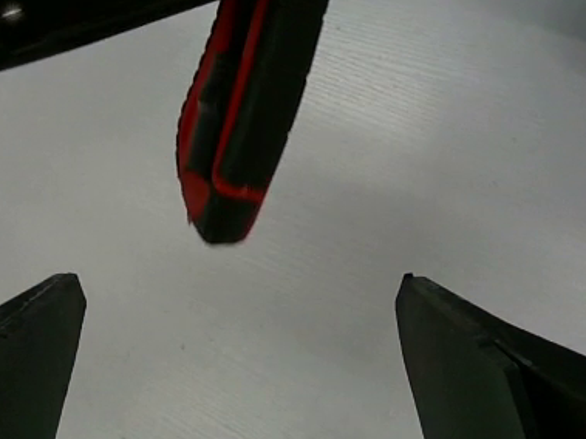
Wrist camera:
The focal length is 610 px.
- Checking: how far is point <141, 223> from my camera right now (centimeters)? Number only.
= 39
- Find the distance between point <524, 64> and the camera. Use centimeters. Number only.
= 33
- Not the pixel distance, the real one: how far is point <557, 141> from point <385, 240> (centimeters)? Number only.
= 10
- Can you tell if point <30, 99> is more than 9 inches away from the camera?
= Yes.
